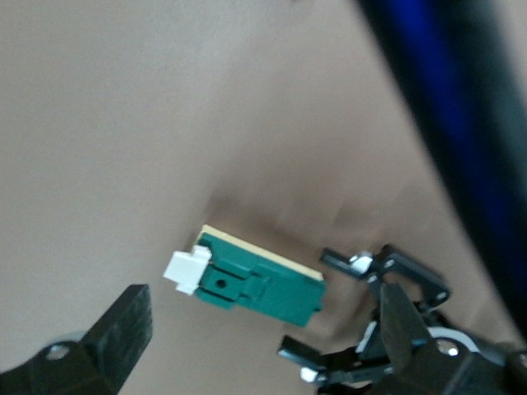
Before I do anything, I need to know how wide the small white block located at <186, 268> is.
a) 0.043 m
b) 0.016 m
c) 0.026 m
d) 0.071 m

c

Along its longest axis, how long is the small white block located at <186, 268>?
a) 0.008 m
b) 0.039 m
c) 0.018 m

b

